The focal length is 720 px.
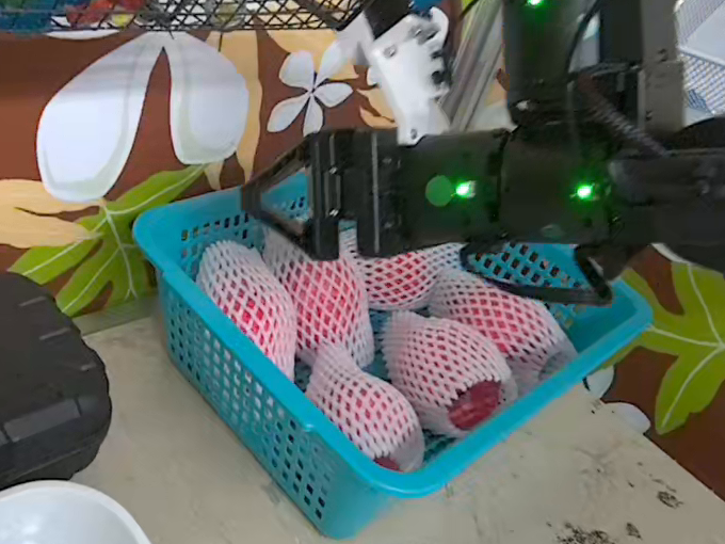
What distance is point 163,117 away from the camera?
52.1cm

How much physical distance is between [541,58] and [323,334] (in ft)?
0.872

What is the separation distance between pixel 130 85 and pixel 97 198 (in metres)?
0.087

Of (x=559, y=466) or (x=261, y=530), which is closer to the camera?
(x=261, y=530)

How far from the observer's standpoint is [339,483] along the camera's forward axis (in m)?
0.408

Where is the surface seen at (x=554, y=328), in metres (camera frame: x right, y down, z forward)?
(0.138, 0.040, 0.580)

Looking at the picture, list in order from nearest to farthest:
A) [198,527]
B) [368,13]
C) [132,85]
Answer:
1. [368,13]
2. [198,527]
3. [132,85]

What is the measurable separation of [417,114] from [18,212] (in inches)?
10.97

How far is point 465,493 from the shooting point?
0.543 m

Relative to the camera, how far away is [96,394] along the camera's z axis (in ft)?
1.319

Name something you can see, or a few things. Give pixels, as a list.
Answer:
- apples [474, 405]

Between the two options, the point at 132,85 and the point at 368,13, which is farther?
the point at 132,85

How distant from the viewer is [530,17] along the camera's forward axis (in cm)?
34.0

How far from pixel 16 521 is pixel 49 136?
0.241 m

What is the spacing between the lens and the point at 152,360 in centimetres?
53.2

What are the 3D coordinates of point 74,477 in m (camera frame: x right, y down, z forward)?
(-0.184, 0.122, 0.427)

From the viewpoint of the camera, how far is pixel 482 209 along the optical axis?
0.376 m

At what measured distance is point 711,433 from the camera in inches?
27.90
